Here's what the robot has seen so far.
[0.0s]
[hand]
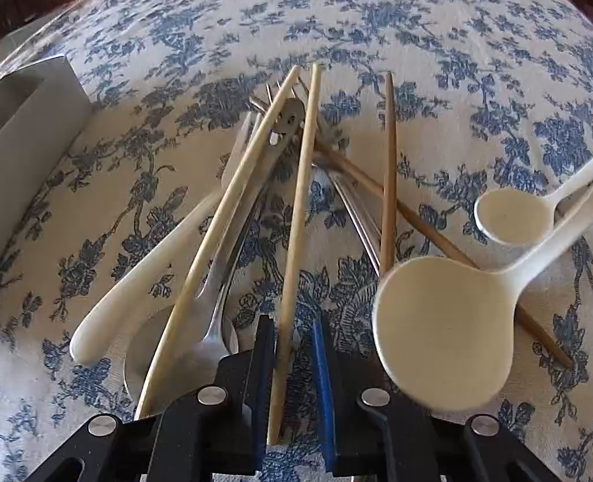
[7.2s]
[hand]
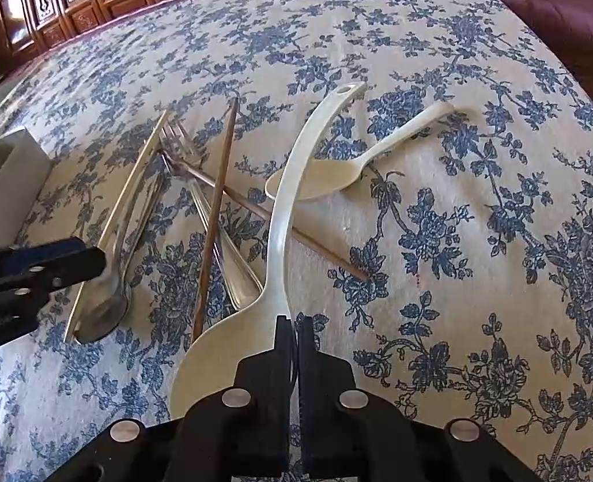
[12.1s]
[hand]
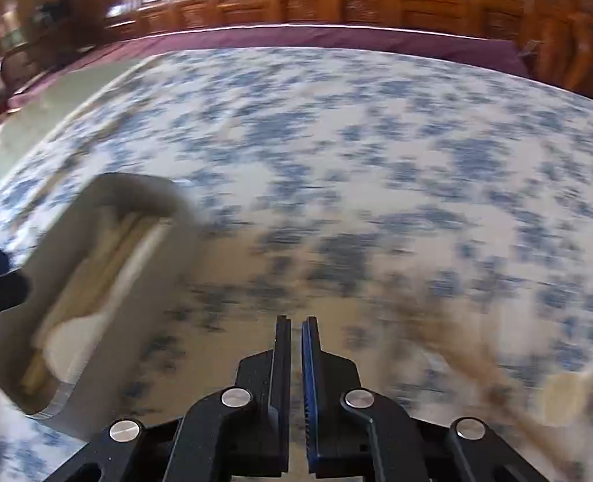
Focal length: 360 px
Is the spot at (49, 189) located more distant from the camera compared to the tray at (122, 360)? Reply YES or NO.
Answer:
YES
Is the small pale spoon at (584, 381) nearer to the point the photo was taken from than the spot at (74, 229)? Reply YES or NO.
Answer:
YES
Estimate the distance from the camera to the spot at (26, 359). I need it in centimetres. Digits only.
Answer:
22.4
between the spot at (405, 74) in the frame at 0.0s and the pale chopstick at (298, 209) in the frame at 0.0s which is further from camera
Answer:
spot at (405, 74) in the frame at 0.0s
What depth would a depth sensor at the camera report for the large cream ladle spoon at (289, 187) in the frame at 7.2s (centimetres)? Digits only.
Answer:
13.2
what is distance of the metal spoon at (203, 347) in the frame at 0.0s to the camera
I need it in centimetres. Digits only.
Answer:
12.7
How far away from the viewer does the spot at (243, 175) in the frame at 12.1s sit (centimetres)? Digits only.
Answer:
34.9
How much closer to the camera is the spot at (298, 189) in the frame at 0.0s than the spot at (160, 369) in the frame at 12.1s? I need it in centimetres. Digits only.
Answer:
7.6
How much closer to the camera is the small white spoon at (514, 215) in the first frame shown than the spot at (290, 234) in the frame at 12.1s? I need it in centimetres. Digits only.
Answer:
15.7
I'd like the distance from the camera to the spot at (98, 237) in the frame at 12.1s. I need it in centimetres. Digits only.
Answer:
30.0
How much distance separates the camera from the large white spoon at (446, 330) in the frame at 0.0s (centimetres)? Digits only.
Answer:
10.7
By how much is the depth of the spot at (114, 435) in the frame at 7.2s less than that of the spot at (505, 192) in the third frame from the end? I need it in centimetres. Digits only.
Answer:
7.9
